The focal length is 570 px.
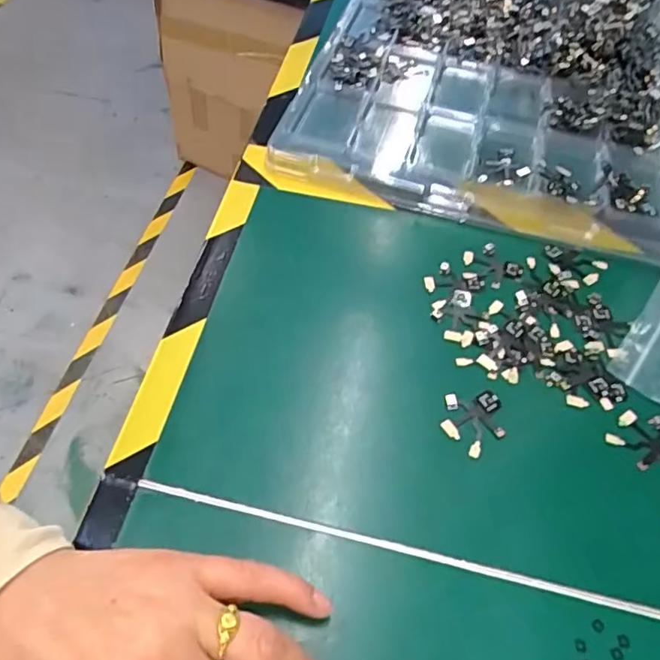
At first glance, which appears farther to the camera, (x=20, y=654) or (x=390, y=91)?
(x=390, y=91)

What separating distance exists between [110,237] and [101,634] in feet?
4.650

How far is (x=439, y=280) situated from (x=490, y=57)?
0.798ft

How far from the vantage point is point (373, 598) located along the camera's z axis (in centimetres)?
24.9

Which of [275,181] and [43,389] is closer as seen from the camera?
[275,181]

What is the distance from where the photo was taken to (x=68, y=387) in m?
1.142

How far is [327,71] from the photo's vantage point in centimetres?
45.3

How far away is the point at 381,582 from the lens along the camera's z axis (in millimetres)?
252

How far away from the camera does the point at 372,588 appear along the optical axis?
25.1 cm

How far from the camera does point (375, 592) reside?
250mm

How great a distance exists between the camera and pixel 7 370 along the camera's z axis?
1.141 meters

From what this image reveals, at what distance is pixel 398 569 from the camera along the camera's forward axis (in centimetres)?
25.5

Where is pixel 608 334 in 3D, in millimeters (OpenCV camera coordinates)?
(157, 2, 335)

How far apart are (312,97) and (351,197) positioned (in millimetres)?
104

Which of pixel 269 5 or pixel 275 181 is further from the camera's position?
pixel 269 5

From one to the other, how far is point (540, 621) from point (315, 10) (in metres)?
0.519

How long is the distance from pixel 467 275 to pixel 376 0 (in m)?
0.324

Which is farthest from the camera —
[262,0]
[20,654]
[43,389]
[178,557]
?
[262,0]

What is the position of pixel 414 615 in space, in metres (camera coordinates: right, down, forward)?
(0.036, 0.121, 0.247)

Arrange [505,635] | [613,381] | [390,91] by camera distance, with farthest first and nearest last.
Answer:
[390,91] → [613,381] → [505,635]

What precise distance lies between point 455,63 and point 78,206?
1.247 m

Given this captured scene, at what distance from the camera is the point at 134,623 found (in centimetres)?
19.0

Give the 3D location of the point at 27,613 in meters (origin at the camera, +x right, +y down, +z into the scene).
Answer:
(-0.105, 0.098, 0.192)
